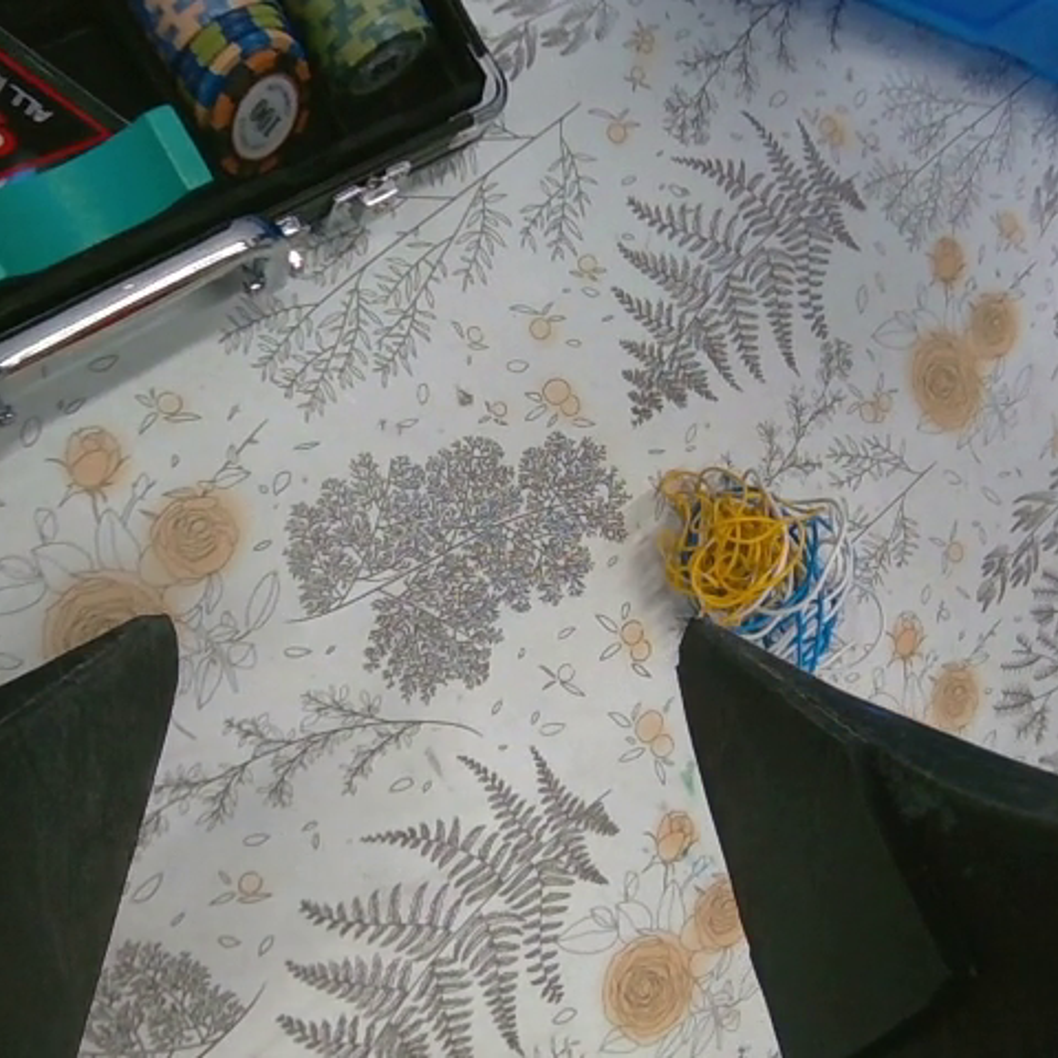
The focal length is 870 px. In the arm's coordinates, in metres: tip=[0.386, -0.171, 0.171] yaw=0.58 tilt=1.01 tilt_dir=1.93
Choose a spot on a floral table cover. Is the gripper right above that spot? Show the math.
Floral table cover: at (810, 243)
Going straight down, the gripper lands at: (287, 630)
Gap right in the image ≈ 0.216 m
Gap up in the image ≈ 0.163 m
Image right, in the arm's axes = (cos(yaw), sin(yaw)) = (cos(0.58), sin(0.58)) = (0.836, 0.548)
Image up, in the arm's axes = (-sin(yaw), cos(yaw)) = (-0.548, 0.836)
Move = gap right × image right + gap up × image up = 0.216 × (0.836, 0.548) + 0.163 × (-0.548, 0.836) = (0.091, 0.255) m
Goal = tip + move = (0.386, -0.171) + (0.091, 0.255) = (0.477, 0.084) m
Length of the move = √(0.091² + 0.255²) = 0.271 m
Lined up (within 0.02 m)? 0.271 ≥ 0.02, so no
